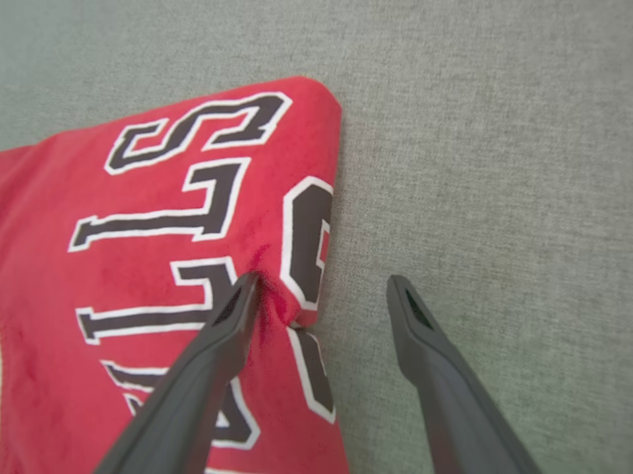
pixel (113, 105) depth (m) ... 0.176
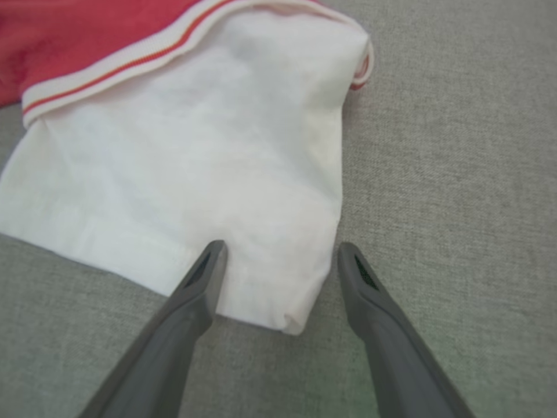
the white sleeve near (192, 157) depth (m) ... 0.105
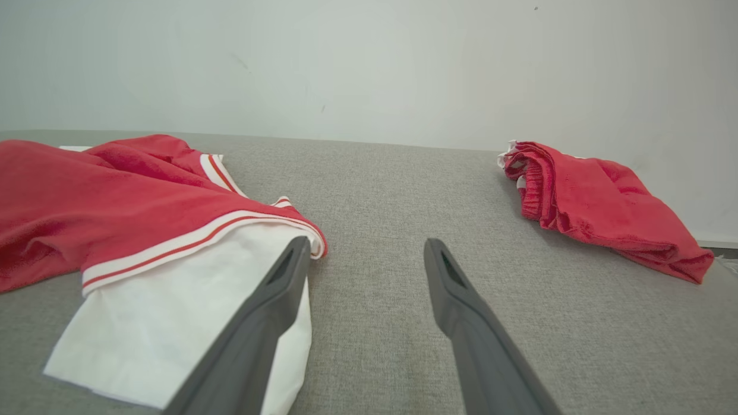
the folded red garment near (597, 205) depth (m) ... 0.237
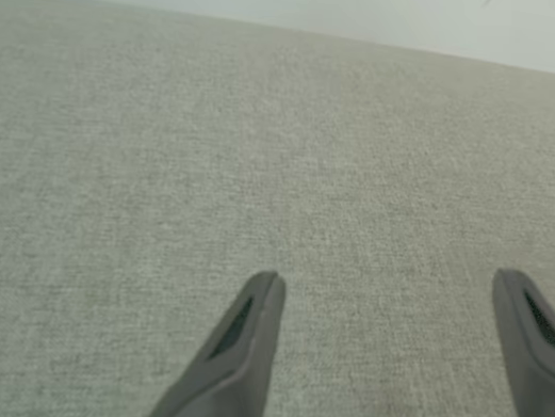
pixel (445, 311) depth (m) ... 0.159
